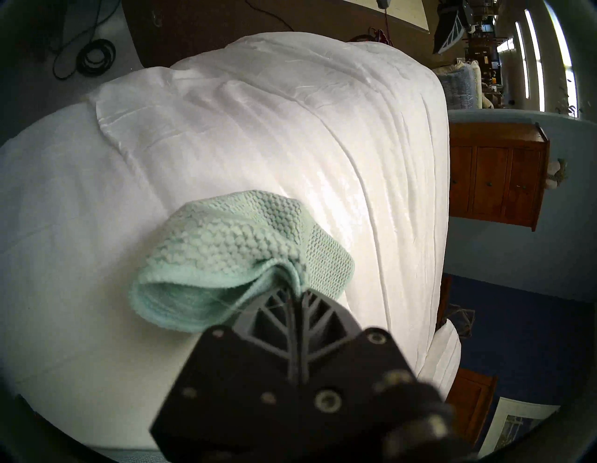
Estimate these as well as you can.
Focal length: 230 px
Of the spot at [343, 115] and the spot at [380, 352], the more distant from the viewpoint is the spot at [343, 115].
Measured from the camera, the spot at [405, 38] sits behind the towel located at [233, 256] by two hundred twenty centimetres.
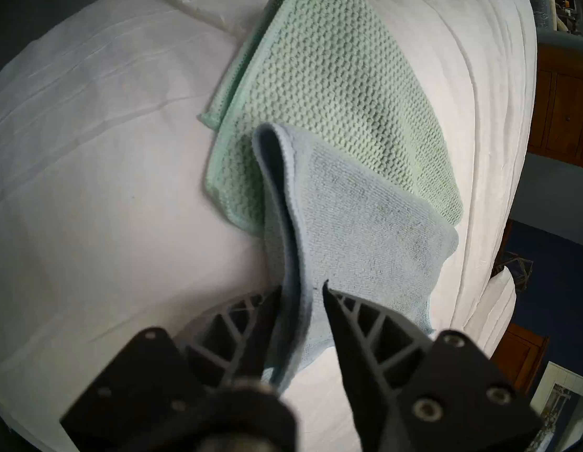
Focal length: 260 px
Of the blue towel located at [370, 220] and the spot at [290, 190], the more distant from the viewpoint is the blue towel located at [370, 220].
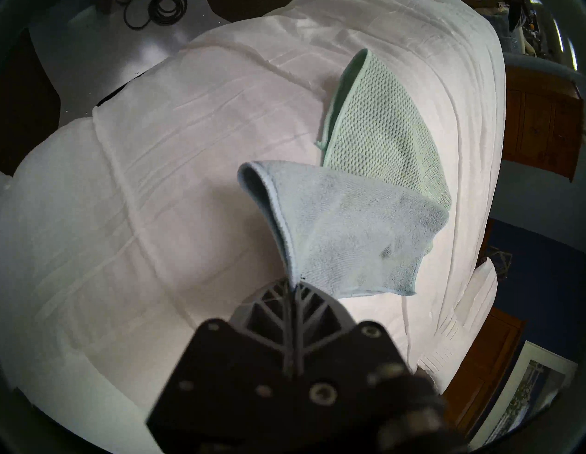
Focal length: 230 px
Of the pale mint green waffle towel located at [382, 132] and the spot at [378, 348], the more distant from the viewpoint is the pale mint green waffle towel located at [382, 132].
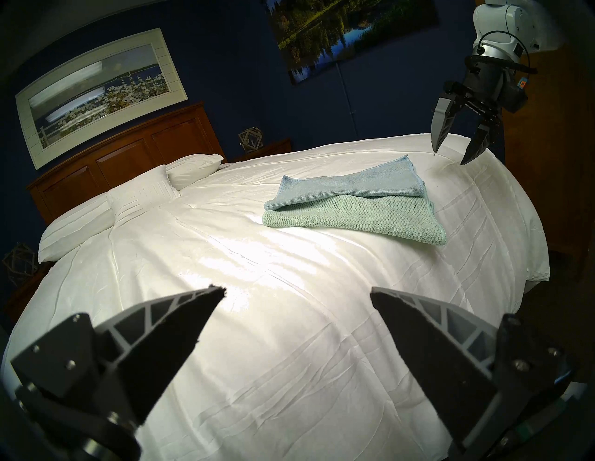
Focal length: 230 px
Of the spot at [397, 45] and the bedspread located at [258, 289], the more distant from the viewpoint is the spot at [397, 45].
